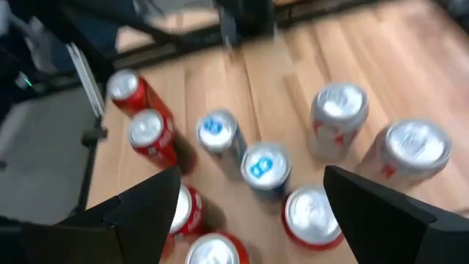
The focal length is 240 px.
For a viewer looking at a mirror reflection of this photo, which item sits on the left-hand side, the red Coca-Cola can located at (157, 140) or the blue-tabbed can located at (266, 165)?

the blue-tabbed can

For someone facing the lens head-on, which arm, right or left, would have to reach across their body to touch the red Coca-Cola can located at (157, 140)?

left

